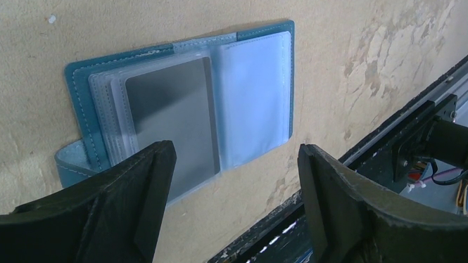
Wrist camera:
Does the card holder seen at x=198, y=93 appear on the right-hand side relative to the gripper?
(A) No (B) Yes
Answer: A
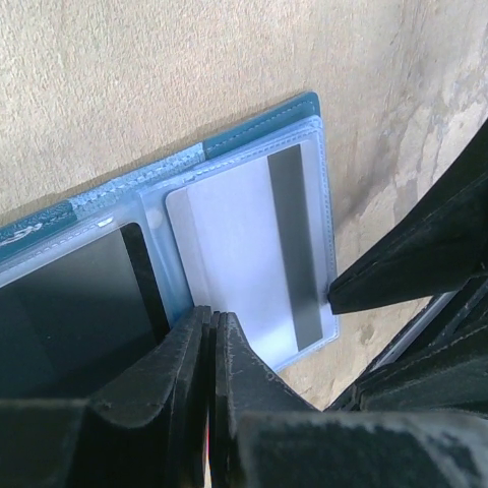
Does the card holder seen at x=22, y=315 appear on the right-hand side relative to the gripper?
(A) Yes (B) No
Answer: B
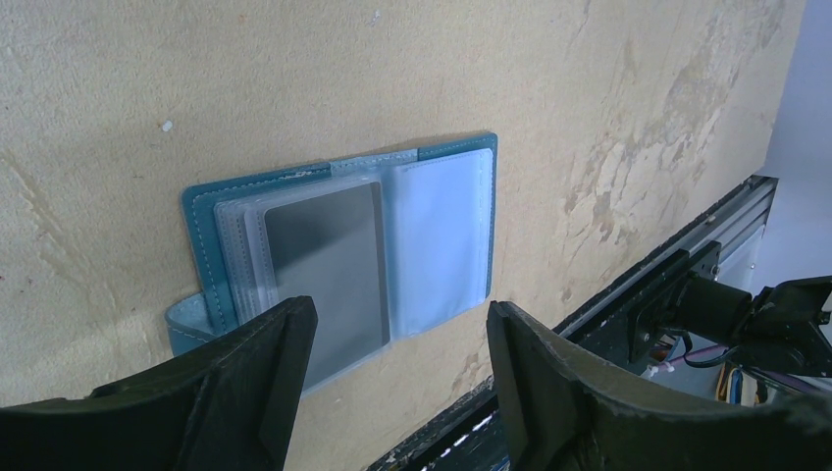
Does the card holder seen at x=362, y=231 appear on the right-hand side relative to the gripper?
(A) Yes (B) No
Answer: B
